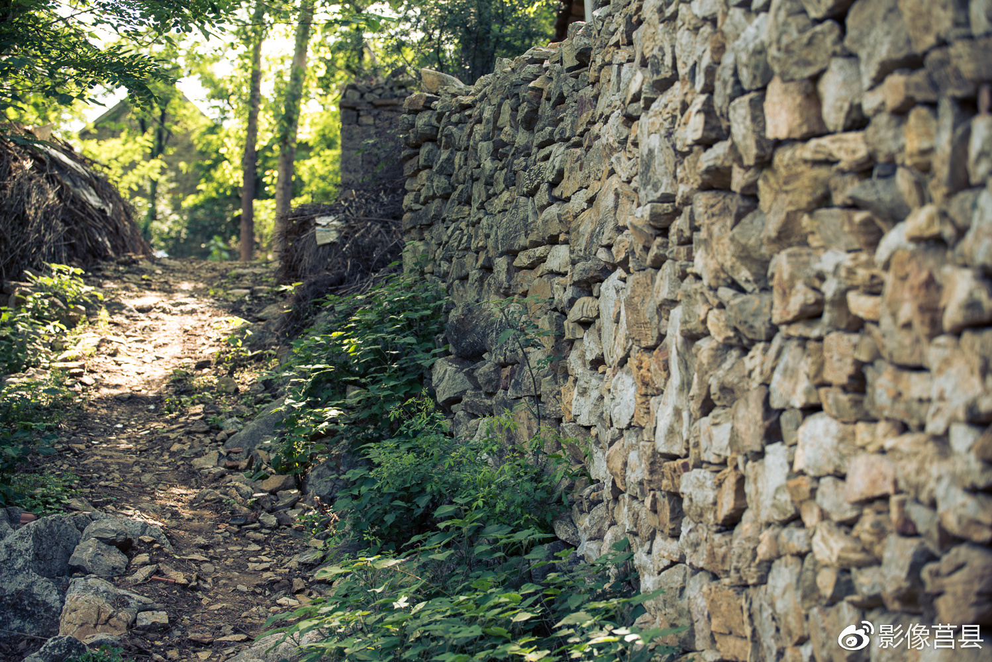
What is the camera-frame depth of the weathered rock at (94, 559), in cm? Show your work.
Opposite edges: (74, 549), (125, 570)
True size parallel to the image plane ≈ 31.8 cm
Apparent size = √((125 - 74)² + (570 - 549)²) = 55 px
Focal length ≈ 690 px
Distance from the camera = focal length × true size / apparent size = 690 × 31.8 / 55 = 398.9 cm
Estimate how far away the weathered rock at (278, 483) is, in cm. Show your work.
Opposite edges: (260, 487), (295, 479)
True size parallel to the image plane ≈ 27.4 cm
Apparent size = √((295 - 260)² + (487 - 479)²) = 36 px
Distance from the camera = focal length × true size / apparent size = 690 × 27.4 / 36 = 525.2 cm
